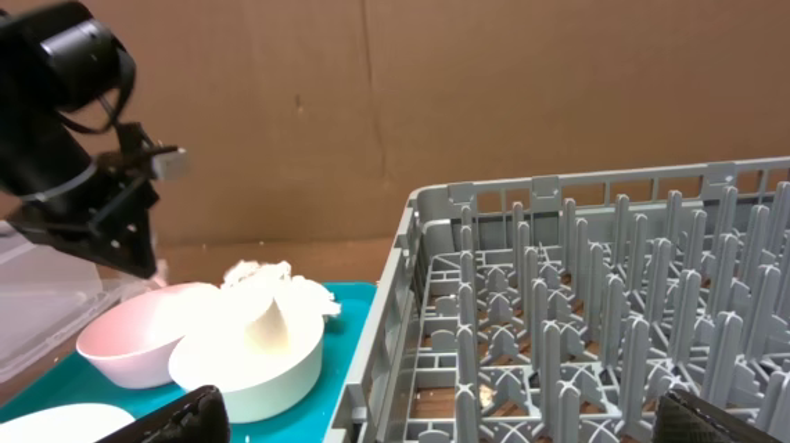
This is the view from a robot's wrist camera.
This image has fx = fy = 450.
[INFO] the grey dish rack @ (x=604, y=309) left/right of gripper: Right.
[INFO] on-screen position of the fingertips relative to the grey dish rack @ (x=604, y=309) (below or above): Below.
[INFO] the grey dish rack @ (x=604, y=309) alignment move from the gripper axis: 5.0 in to the right / 4.6 in down.
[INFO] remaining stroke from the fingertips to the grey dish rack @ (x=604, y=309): 8.9 in.
